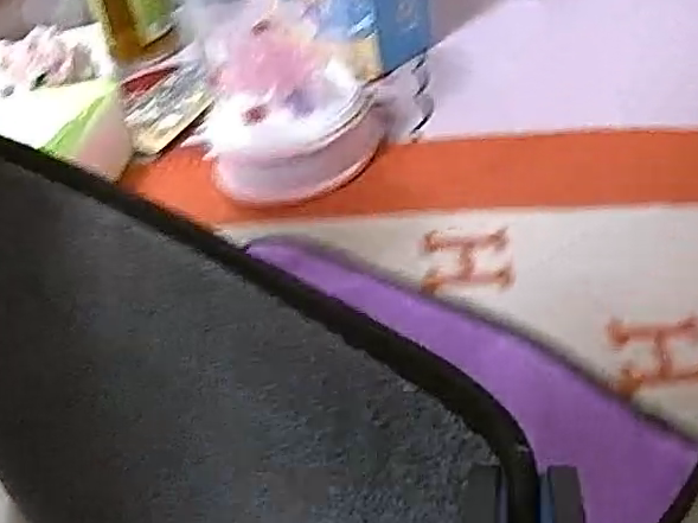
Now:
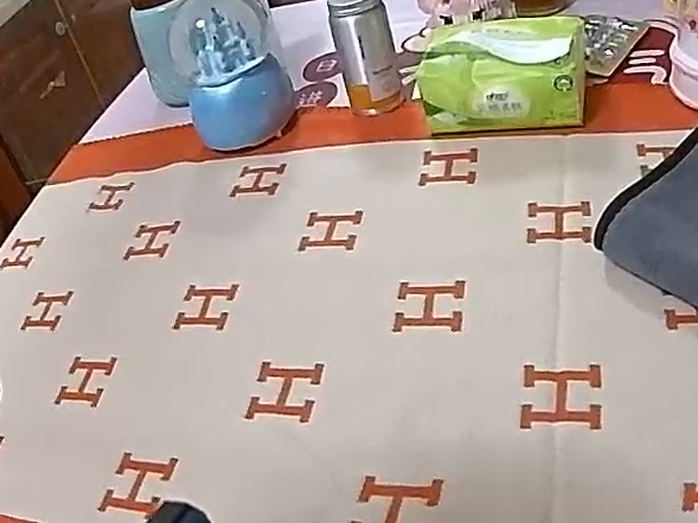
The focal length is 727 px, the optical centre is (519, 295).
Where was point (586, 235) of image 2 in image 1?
hidden
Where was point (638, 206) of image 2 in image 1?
hidden
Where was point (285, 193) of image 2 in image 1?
out of view
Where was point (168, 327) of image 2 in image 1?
out of view
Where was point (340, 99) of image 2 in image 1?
out of view
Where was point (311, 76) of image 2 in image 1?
out of view
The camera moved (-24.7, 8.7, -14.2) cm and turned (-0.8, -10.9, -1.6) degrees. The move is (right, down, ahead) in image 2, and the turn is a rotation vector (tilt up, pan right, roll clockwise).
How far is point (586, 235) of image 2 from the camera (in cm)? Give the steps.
Same point in image 1: hidden, so can't triangulate
Depth by eye ≈ 51.2 cm
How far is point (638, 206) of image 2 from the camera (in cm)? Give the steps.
Same point in image 1: hidden, so can't triangulate
Depth by eye ≈ 47.8 cm
